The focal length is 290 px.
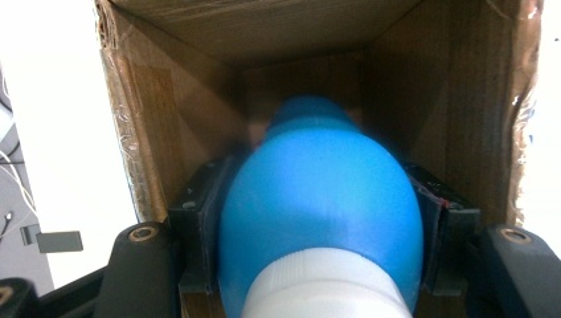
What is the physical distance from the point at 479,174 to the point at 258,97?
0.575ft

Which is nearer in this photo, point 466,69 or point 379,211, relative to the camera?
point 379,211

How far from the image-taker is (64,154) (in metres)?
0.268

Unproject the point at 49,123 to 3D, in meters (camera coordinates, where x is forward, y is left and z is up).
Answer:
(0.263, 0.213, 0.033)

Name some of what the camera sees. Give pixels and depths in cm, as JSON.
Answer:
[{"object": "blue bottle", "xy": [320, 212], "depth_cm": 6.3}]

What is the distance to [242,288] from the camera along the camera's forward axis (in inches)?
2.66

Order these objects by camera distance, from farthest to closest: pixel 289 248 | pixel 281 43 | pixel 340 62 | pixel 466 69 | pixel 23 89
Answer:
pixel 23 89 → pixel 340 62 → pixel 281 43 → pixel 466 69 → pixel 289 248

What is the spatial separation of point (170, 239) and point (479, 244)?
73 millimetres

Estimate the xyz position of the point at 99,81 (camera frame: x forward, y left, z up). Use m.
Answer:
(0.248, 0.157, 0.068)

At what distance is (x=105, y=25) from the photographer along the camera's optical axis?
0.237 ft

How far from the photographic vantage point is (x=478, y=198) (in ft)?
0.240

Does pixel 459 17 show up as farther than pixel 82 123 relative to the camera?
No

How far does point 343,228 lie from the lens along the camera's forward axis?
6.3 cm

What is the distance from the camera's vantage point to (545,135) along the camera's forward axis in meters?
0.224

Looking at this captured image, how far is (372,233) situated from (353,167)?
0.016 meters

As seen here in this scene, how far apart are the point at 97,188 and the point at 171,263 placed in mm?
260

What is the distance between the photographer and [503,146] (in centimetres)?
7.2

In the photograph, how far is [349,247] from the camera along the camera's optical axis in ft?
0.203
